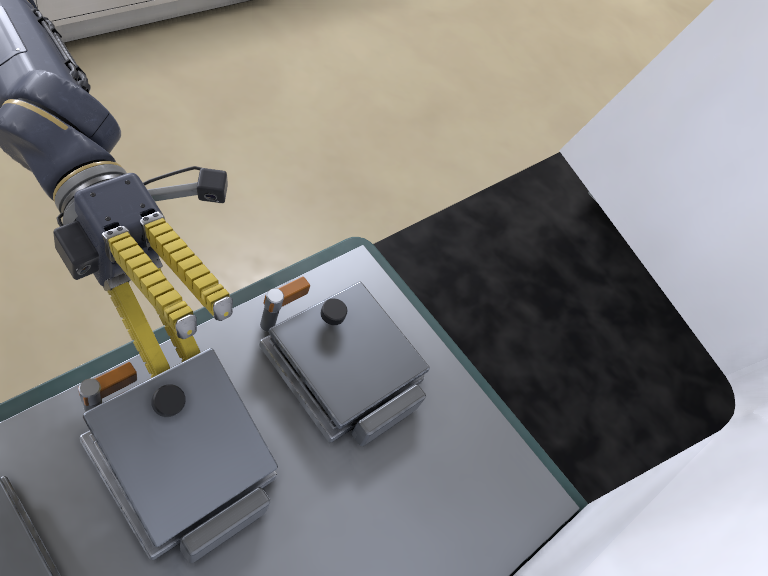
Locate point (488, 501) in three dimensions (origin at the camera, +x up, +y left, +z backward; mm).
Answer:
(-215, -105, -697)

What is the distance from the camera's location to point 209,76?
231.7 cm

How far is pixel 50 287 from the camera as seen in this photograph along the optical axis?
1.762 m

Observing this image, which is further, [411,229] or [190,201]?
[190,201]

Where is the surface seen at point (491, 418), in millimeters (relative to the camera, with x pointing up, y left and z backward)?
(-141, -116, -750)

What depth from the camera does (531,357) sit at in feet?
3.096

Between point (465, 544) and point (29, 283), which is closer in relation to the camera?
point (465, 544)

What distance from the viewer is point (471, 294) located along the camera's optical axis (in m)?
0.975

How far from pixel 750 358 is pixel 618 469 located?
417 millimetres

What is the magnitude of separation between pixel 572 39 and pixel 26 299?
243.2 centimetres

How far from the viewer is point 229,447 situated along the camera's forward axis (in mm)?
601

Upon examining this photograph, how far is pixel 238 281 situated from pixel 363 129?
77.4cm

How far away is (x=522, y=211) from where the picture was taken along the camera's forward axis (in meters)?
1.092

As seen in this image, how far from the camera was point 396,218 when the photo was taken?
220.0 centimetres

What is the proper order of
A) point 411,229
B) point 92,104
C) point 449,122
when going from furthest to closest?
1. point 449,122
2. point 411,229
3. point 92,104

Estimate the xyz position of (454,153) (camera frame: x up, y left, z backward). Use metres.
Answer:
(0.474, -0.248, -2.435)

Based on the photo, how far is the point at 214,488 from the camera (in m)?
0.586

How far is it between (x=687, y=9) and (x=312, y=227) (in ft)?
8.275

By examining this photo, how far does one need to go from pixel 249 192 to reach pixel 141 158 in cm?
33.0

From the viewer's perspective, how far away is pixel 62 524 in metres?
0.584

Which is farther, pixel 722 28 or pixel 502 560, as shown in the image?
pixel 502 560

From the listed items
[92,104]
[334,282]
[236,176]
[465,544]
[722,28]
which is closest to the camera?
[722,28]

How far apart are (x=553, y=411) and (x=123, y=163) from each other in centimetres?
158.6
